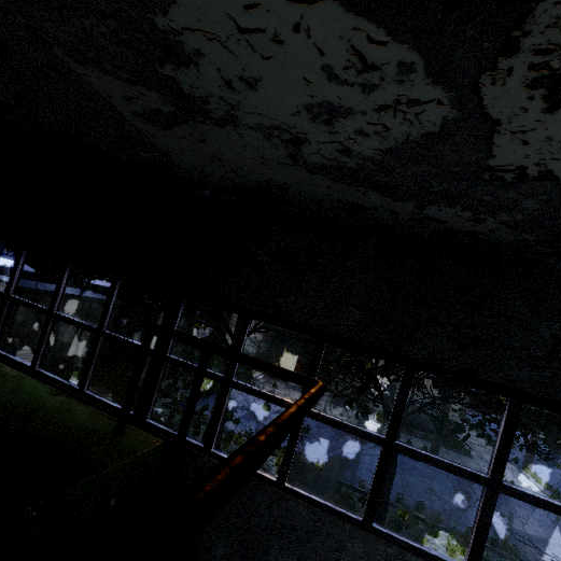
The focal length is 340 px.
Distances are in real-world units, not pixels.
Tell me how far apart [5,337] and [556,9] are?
1588cm

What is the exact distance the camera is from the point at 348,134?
10.5 feet

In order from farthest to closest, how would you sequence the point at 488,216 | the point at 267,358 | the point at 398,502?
the point at 267,358 → the point at 398,502 → the point at 488,216

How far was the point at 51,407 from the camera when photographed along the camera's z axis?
459 centimetres

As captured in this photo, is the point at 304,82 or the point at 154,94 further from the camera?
the point at 154,94

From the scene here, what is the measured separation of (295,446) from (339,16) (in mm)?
5082

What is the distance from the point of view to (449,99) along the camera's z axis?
8.11 ft

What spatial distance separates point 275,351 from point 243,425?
11467 mm

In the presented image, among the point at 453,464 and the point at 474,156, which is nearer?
the point at 474,156

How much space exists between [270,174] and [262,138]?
94cm

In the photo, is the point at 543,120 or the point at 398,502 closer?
the point at 543,120

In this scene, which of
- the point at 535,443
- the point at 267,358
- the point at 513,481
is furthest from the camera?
the point at 267,358

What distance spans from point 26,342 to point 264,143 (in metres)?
14.0

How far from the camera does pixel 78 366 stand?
15725mm

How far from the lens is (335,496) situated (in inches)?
414

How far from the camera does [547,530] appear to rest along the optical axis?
13.9 metres

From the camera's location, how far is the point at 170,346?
5.99m

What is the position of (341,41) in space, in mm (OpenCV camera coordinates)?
(372, -1480, 2228)

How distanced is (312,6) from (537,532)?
61.4 ft

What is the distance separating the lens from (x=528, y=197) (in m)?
3.45

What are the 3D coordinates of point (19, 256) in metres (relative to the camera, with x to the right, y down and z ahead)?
(-5.64, -0.50, 7.17)

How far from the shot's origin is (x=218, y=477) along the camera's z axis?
1168 millimetres

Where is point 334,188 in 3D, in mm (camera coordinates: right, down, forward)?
(677, -1169, 4534)
